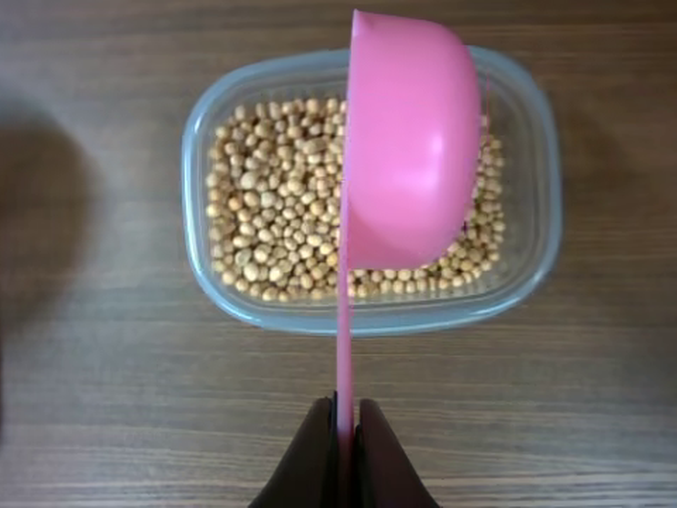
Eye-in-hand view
Q: Range to the pink scoop @ (411, 141)? A rough figure will do.
A: 9 centimeters
Q: From the camera, how far is pixel (636, 102)? A rough figure will do.
A: 25 centimeters
Q: What's the z-distance of the tub @ (199, 155) from the camera? A rough figure will do.
A: 20 centimeters
Q: What is the true 3D distance from the pink scoop @ (411, 141) to the tub @ (199, 155)? A rough figure will do.
A: 13 centimeters
Q: What is the distance between pixel (447, 457) and pixel (220, 483), measured point to point? A rough figure will do.
A: 14 centimeters
Q: Find the depth of pixel (447, 457). A rough figure will do.
A: 26 centimeters
